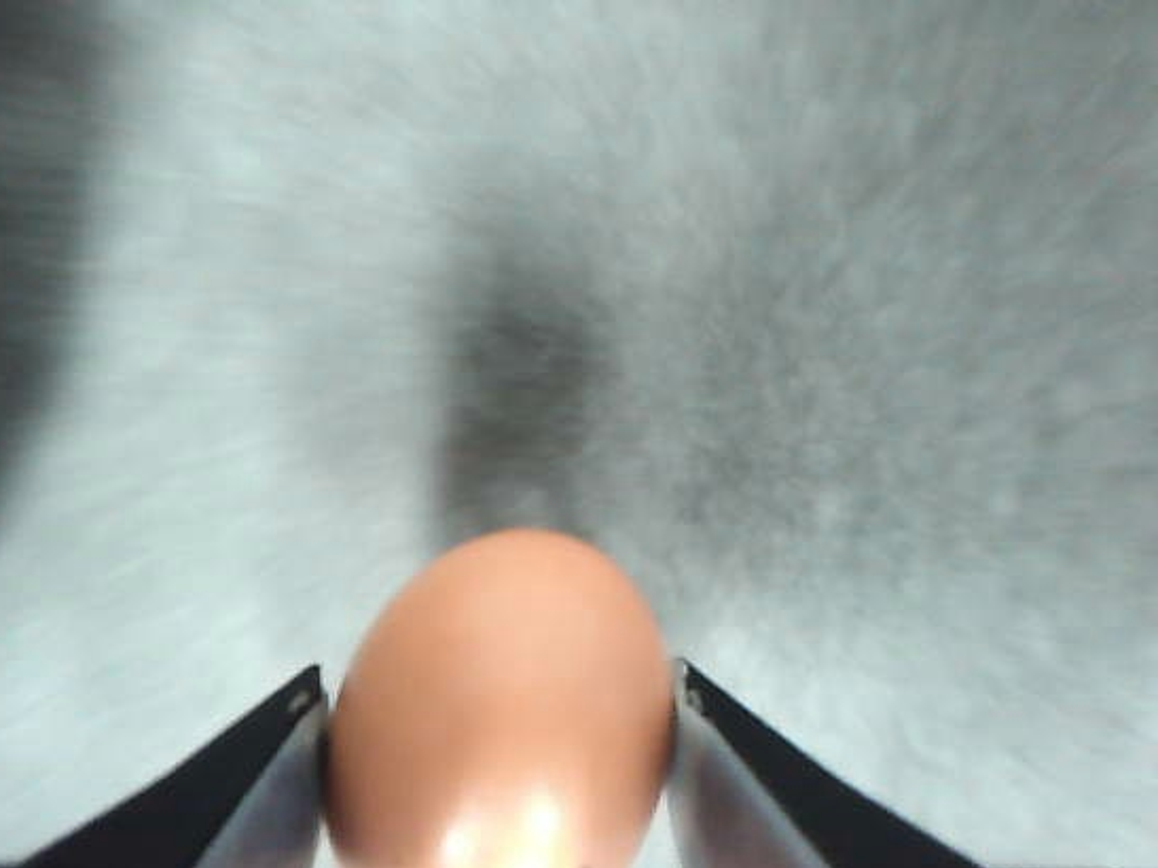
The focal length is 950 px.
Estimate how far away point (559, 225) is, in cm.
14.4
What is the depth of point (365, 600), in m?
0.17
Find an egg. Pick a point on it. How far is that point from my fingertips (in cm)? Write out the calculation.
Where the fingertips would meet: pixel (496, 689), depth ≈ 13.4 cm
Egg: pixel (502, 739), depth ≈ 9.9 cm
Ahead = object depth - fingertip depth = 9.9 - 13.4 = -3.5 cm
Right of the fingertips ≈ 0.1 cm
Down from the fingertips ≈ -0.1 cm
Straight-line distance = √(ahead² + right² + down²) = √((-3.5)² + 0.1² + (-0.1)²) = 3.5 cm
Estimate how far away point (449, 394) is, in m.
0.15
